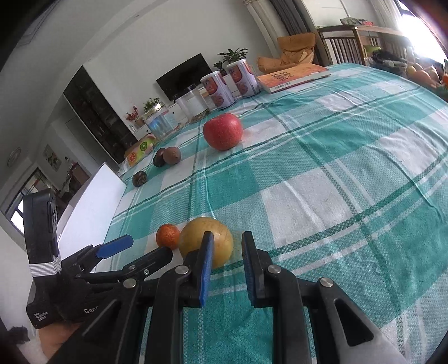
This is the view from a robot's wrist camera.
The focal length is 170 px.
> Hey, could you tell me where the apple sits relative to the gripper camera? Give me x, y, z in centimetres, with the axes defined as x right, y down, z forward.
[-0.6, -9.8, 26.7]
> The camera defines the axes x right, y down, z forward. What's the position of the orange book relative to it in centimetres?
[21.4, -34.1, 37.7]
